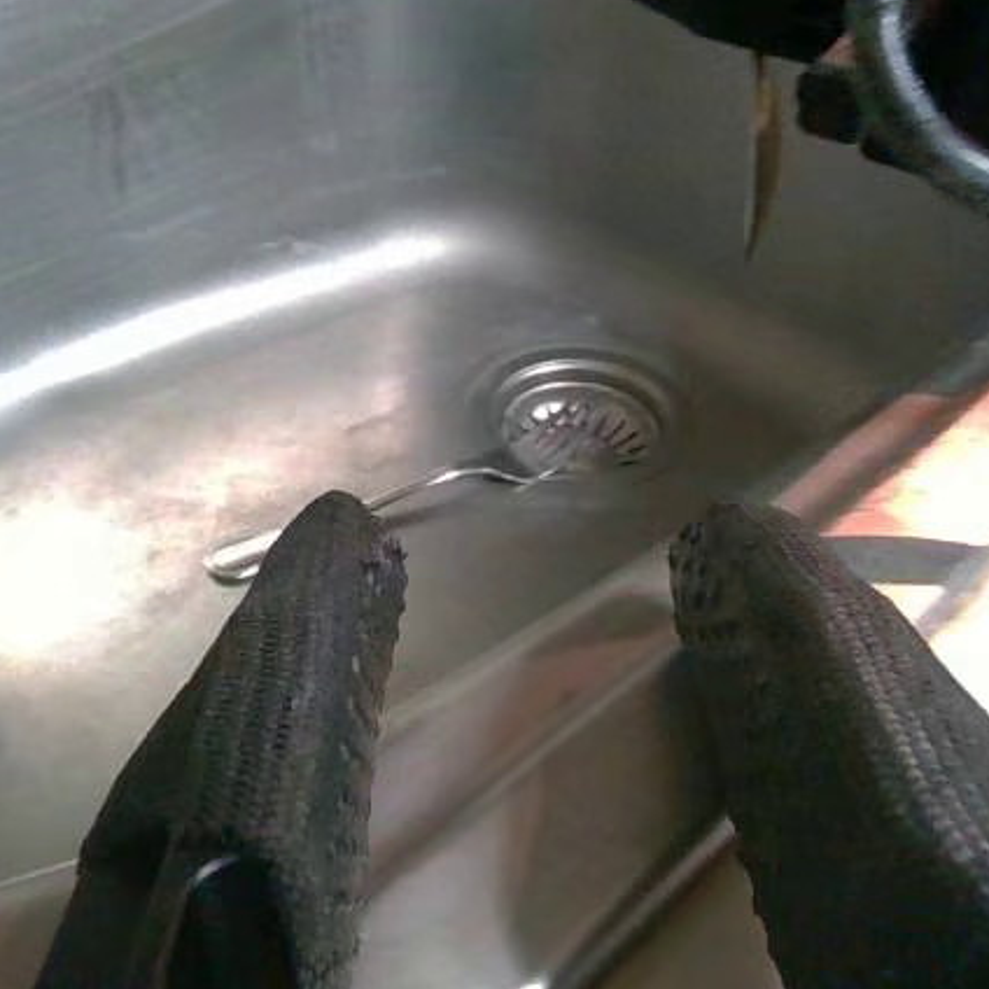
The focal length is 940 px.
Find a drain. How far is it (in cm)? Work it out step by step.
Position in the image: (609, 402)
Edge pixels: (500, 416), (665, 416)
Size in pixels = 665 - 500 = 165 px
Physical size ≈ 8.1 cm
Depth = focal length · physical size / size in pixels = 940 · 8.1 / 165 = 46.1 cm
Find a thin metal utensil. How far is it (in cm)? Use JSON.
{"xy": [572, 439], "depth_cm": 44.6}
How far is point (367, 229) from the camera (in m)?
0.50
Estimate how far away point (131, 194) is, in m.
0.42
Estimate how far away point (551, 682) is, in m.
0.10
